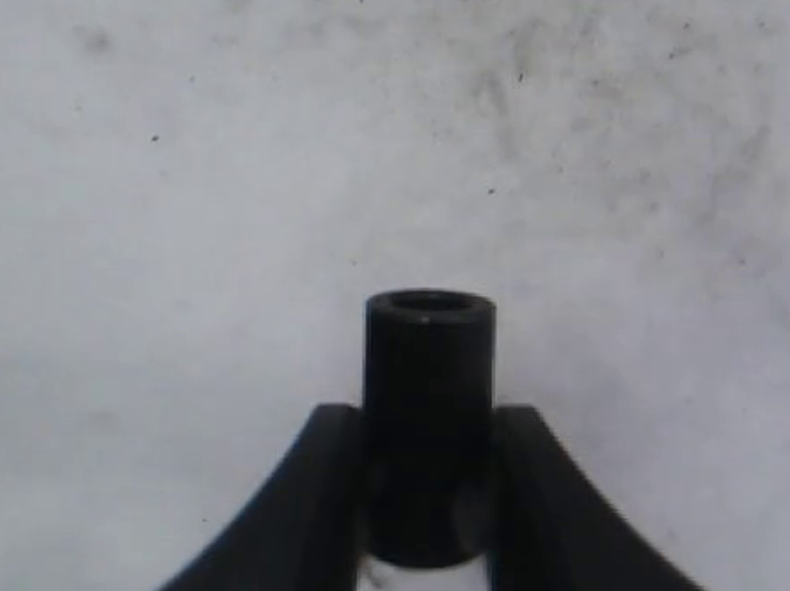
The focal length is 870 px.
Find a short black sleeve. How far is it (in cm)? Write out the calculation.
Position in the image: (430, 346)
Edge pixels: (423, 569), (431, 290)
Span in pixels = sqrt((431 - 423)^2 + (569 - 290)^2) = 279 px
Actual span ≈ 3.7 cm
Depth = focal length * actual span / span in pixels = 870 * 3.7 / 279 = 11.5 cm
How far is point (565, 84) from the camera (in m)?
0.289
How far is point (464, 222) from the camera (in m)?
0.288
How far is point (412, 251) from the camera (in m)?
0.287
